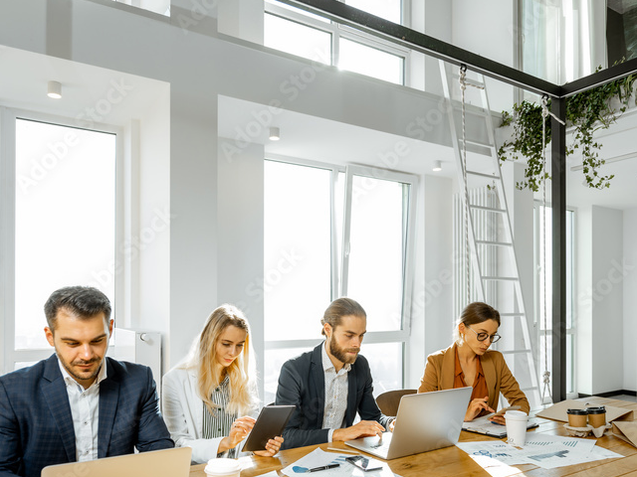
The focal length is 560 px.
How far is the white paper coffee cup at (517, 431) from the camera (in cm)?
213.9
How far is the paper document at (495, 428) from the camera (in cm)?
244.9
